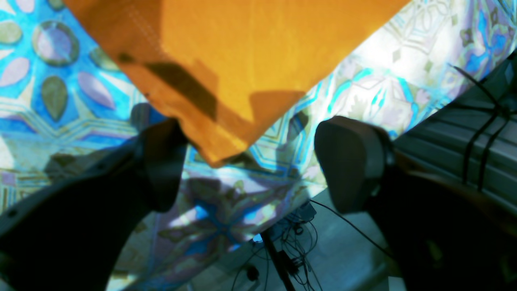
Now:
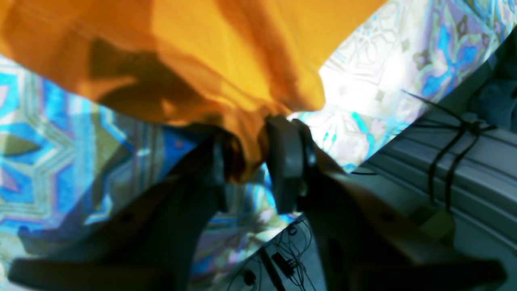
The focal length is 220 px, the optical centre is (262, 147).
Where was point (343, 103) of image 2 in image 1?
[394, 69]
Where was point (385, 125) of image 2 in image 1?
[429, 96]
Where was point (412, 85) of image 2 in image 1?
[458, 60]
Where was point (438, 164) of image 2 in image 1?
[476, 143]
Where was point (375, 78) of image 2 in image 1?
[426, 47]
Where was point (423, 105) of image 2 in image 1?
[465, 81]
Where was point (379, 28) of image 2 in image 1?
out of view
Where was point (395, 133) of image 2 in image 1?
[437, 107]
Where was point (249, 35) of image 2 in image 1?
out of view
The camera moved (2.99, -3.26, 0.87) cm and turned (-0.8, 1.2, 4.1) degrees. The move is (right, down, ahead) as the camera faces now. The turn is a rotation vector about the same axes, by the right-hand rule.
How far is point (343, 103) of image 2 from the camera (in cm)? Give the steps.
Same point in image 1: (394, 69)
Lens distortion: small
Without the rotation = (394, 69) rotated by (0.8, -1.2, -4.1) degrees = (383, 57)
Disparity in y = 57 - 103 = -46 px
Pixels from centre = 57 - 147 = -90 px
Depth = (focal length * move down - pixels from centre * move ahead) / disparity = (220 * (-3.26) - (-90) * 0.87) / (-46) = (-717.2 - (-78.3)) / (-46) = -638.9 / (-46) = 13.9 cm
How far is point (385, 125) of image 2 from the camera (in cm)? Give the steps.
Same point in image 1: (429, 96)
Lens distortion: small
Without the rotation = (429, 96) rotated by (0.8, -1.2, -4.1) degrees = (418, 82)
Disparity in y = 82 - 125 = -43 px
Pixels from centre = 82 - 147 = -65 px
Depth = (focal length * move down - pixels from centre * move ahead) / disparity = (220 * (-3.26) - (-65) * 0.87) / (-43) = (-717.2 - (-56.55)) / (-43) = -660.65 / (-43) = 15.4 cm
